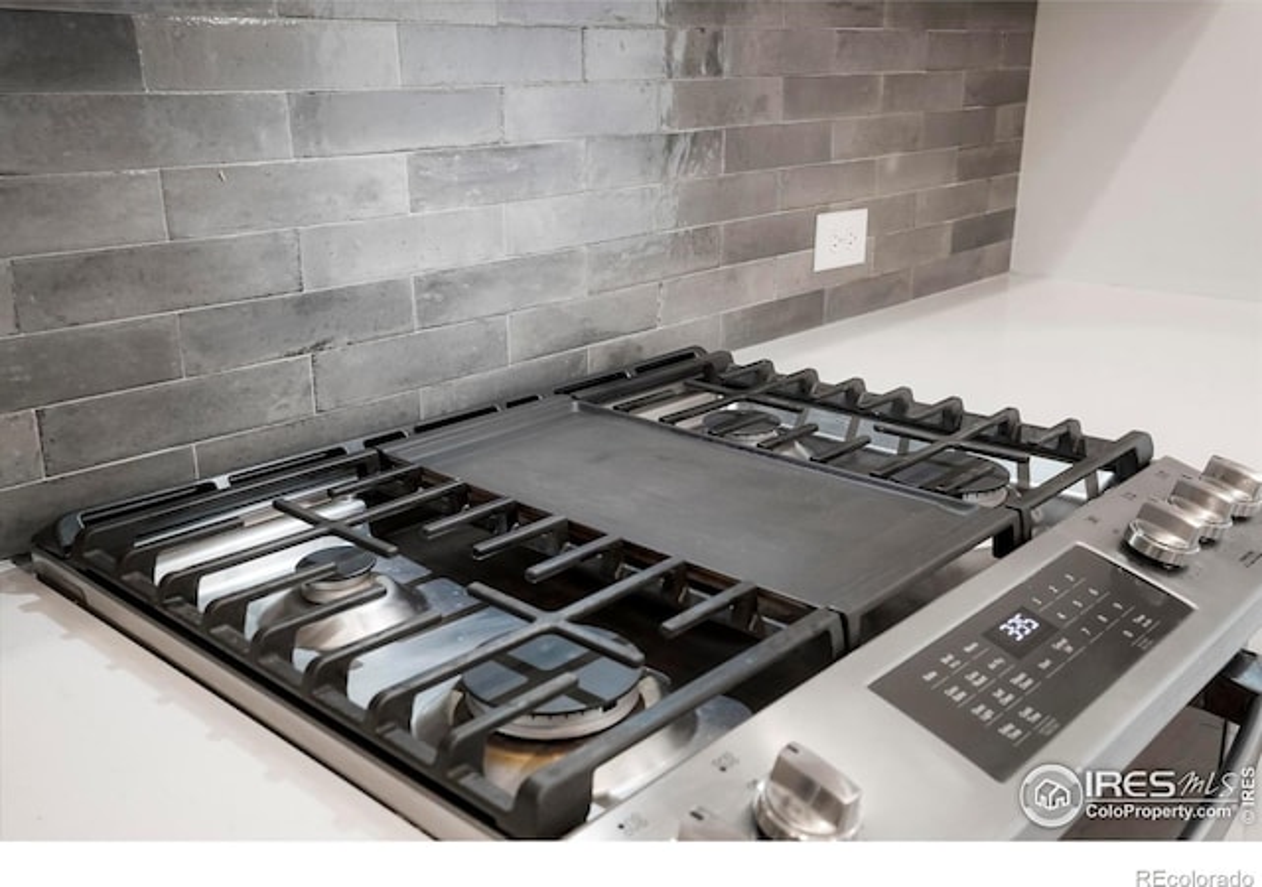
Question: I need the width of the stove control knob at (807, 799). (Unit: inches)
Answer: 1.9

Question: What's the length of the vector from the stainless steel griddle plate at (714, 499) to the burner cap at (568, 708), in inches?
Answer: 11.1

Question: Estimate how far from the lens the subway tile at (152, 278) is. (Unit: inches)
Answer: 46.9

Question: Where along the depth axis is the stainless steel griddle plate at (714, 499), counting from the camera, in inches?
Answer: 47.0

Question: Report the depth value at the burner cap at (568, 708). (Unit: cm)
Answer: 94.9

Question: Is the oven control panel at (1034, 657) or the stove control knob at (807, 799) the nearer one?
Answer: stove control knob

